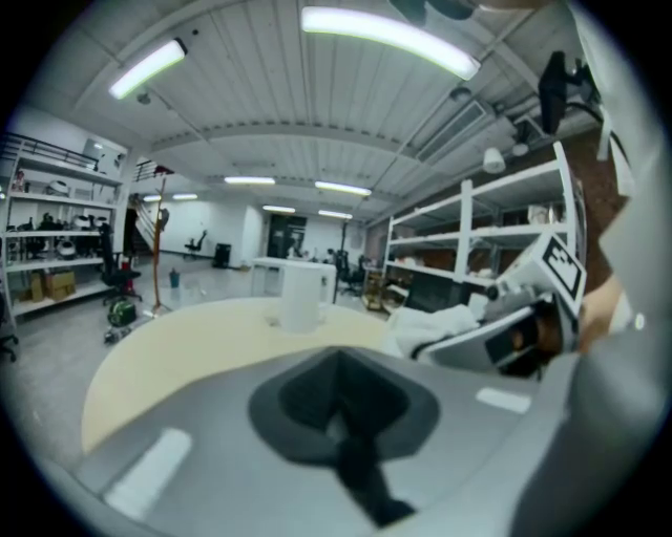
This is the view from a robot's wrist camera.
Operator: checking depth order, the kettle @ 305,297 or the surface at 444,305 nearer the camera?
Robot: The kettle @ 305,297
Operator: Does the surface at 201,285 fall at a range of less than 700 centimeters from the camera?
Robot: Yes
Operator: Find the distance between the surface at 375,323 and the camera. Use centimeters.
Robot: About 71.9 centimeters
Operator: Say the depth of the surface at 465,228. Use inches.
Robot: About 51.5 inches
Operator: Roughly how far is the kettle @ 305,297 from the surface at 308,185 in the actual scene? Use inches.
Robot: About 159.7 inches
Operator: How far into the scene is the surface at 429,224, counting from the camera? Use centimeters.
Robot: About 262.9 centimeters
